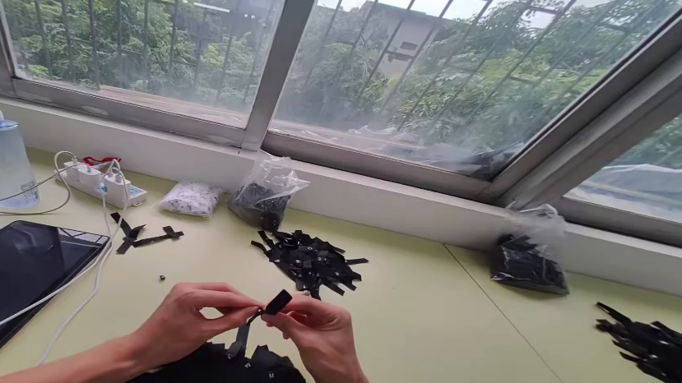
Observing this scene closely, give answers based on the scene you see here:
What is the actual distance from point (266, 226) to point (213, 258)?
15.3 centimetres

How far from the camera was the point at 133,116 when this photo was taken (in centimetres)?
53.5

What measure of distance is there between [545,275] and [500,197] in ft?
0.86

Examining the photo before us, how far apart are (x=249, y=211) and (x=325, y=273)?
211 millimetres

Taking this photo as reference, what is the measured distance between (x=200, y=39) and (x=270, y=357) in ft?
20.60

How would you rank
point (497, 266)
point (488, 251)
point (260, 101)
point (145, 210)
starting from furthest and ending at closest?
1. point (488, 251)
2. point (497, 266)
3. point (260, 101)
4. point (145, 210)

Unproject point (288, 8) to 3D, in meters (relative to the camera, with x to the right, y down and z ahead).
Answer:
(-0.095, -0.459, 0.474)

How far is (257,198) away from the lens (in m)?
0.47

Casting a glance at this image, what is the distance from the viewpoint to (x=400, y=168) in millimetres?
853

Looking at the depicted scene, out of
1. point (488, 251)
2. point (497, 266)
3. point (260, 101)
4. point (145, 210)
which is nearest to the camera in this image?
point (145, 210)

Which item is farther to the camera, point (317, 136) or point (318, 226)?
point (317, 136)

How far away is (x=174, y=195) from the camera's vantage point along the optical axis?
1.562 feet

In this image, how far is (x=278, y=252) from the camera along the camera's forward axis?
48.8 centimetres

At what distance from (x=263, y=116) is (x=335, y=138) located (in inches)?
15.28

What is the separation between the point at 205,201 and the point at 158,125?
1.039 ft

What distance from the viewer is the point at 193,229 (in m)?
0.45

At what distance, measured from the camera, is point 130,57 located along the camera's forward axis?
3.27m

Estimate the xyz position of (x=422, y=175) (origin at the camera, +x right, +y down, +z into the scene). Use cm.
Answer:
(22.1, -6.3, 87.1)

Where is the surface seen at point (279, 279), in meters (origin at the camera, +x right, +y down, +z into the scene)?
(-0.105, 0.204, 0.443)

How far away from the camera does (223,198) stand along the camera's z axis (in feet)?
1.90

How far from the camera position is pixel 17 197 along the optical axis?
0.30 meters

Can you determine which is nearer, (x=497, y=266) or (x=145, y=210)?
(x=145, y=210)
